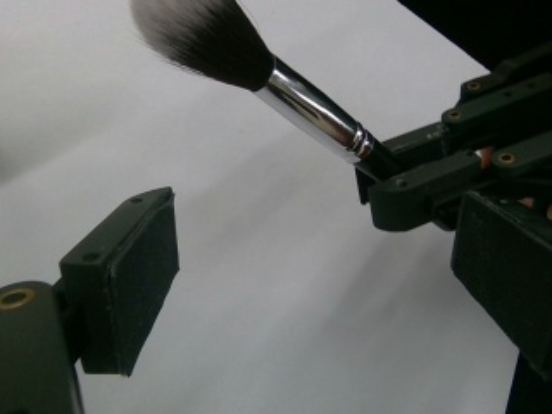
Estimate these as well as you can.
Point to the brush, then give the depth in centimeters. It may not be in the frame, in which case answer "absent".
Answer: (292,85), 10.8 centimetres
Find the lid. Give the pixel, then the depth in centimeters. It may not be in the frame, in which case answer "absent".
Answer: absent
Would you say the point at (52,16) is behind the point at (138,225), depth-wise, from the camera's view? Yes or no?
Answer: Yes
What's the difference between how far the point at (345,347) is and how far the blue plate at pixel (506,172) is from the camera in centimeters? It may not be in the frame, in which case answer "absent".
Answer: absent
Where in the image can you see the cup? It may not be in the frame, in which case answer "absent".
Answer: absent
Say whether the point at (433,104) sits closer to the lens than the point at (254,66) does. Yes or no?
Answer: No
